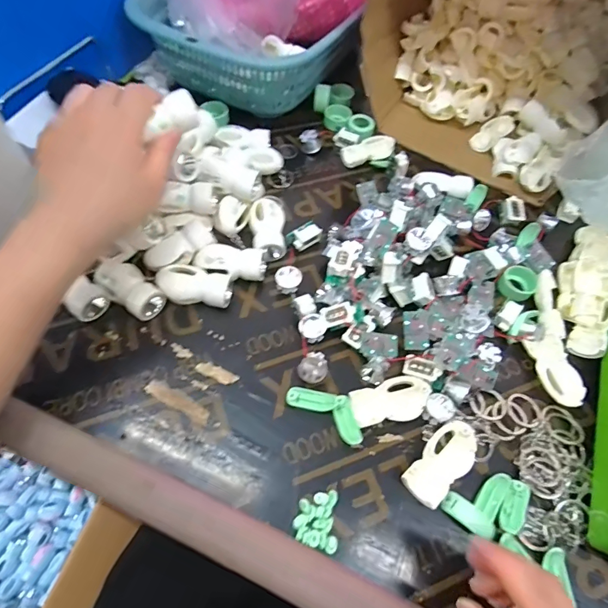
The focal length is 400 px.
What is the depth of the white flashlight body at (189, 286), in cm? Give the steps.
Endpoints: (154, 282), (231, 288)
True span ≈ 7.1 cm
Apparent span = √((231 - 154)² + (288 - 282)²) = 77 px
Distance = focal length · true span / apparent span = 400 · 7.1 / 77 = 36.9 cm
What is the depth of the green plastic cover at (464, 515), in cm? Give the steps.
Endpoints: (444, 498), (494, 535)
True span ≈ 4.6 cm
Apparent span = √((494 - 444)² + (535 - 498)²) = 62 px
Distance = focal length · true span / apparent span = 400 · 4.6 / 62 = 29.7 cm
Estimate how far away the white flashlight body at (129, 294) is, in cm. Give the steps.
Endpoints: (103, 261), (157, 315)
True span ≈ 7.0 cm
Apparent span = √((157 - 103)² + (315 - 261)²) = 76 px
Distance = focal length · true span / apparent span = 400 · 7.0 / 76 = 36.8 cm
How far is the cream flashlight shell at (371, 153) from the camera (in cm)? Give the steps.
Endpoints: (340, 158), (395, 142)
True span ≈ 7.0 cm
Apparent span = √((395 - 340)² + (158 - 142)²) = 57 px
Distance = focal length · true span / apparent span = 400 · 7.0 / 57 = 49.1 cm
